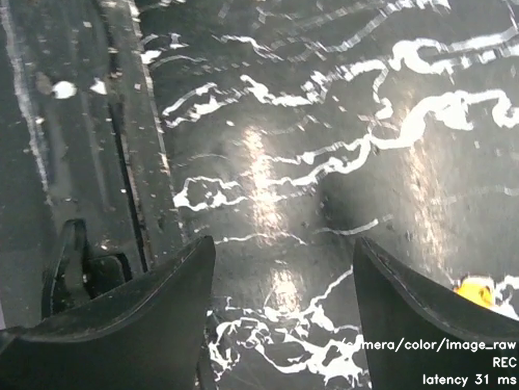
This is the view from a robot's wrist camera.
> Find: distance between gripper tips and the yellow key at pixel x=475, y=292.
17.7 centimeters
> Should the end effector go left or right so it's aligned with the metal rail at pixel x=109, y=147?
left
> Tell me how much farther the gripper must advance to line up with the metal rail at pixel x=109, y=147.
14.2 centimeters
